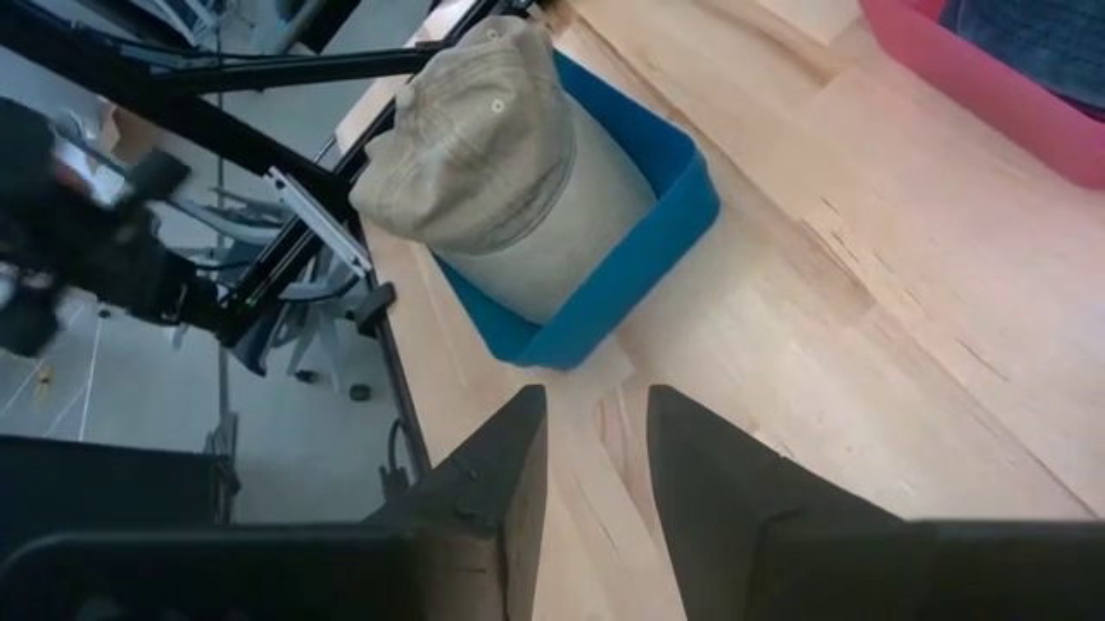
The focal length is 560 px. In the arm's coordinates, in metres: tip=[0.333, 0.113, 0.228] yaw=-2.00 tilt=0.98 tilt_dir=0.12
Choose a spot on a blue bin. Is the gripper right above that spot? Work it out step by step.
Blue bin: pixel (555, 345)
Spot straight below the gripper: (862, 508)
Offset right in the picture ≈ -0.159 m
Offset up in the picture ≈ 0.112 m
Picture right, in the arm's axes = (cos(yaw), sin(yaw)) = (cos(-2.00), sin(-2.00)) = (-0.416, -0.909)
Picture up, in the arm's axes = (-sin(yaw), cos(yaw)) = (0.909, -0.416)
Move = offset right * picture right + offset up * picture up = -0.159 * (-0.416, -0.909) + 0.112 * (0.909, -0.416) = (0.168, 0.098) m
New position = tip + move = (0.333, 0.113) + (0.168, 0.098) = (0.501, 0.211) m
Distance to move = sqrt(0.168^2 + 0.098^2) = 0.194 m
Lined up (within 0.02 m)? 0.194 >= 0.02, so no
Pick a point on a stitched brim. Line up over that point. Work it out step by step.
Stitched brim: pixel (530, 275)
Spot straight below the gripper: (862, 508)
Offset right in the picture ≈ -0.158 m
Offset up in the picture ≈ 0.154 m
Picture right, in the arm's axes = (cos(yaw), sin(yaw)) = (cos(-2.00), sin(-2.00)) = (-0.416, -0.909)
Picture up, in the arm's axes = (-sin(yaw), cos(yaw)) = (0.909, -0.416)
Move = offset right * picture right + offset up * picture up = -0.158 * (-0.416, -0.909) + 0.154 * (0.909, -0.416) = (0.206, 0.080) m
New position = tip + move = (0.333, 0.113) + (0.206, 0.080) = (0.539, 0.193) m
Distance to move = sqrt(0.206^2 + 0.080^2) = 0.221 m
Lined up to begin with (within 0.02 m)? 0.221 >= 0.02, so no
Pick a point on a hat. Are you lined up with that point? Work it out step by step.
Hat: pixel (501, 180)
Spot straight below the gripper: (862, 508)
Offset right in the picture ≈ -0.143 m
Offset up in the picture ≈ 0.197 m
Picture right, in the arm's axes = (cos(yaw), sin(yaw)) = (cos(-2.00), sin(-2.00)) = (-0.416, -0.909)
Picture up, in the arm's axes = (-sin(yaw), cos(yaw)) = (0.909, -0.416)
Move = offset right * picture right + offset up * picture up = -0.143 * (-0.416, -0.909) + 0.197 * (0.909, -0.416) = (0.239, 0.048) m
New position = tip + move = (0.333, 0.113) + (0.239, 0.048) = (0.572, 0.161) m
Distance to move = sqrt(0.239^2 + 0.048^2) = 0.244 m
Lined up (within 0.02 m)? 0.244 >= 0.02, so no
